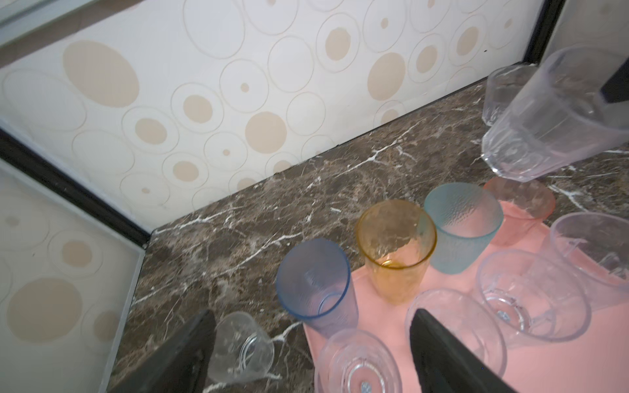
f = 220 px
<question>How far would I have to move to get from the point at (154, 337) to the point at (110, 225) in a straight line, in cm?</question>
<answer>31.7cm</answer>
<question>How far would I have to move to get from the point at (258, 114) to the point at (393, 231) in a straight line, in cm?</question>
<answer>40.6cm</answer>
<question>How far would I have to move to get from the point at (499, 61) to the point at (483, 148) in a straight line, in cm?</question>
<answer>57.6cm</answer>
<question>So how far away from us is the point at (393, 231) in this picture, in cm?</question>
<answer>29.0cm</answer>
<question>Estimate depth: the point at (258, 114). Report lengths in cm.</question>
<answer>53.0cm</answer>
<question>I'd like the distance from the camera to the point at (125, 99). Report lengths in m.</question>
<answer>0.437m</answer>
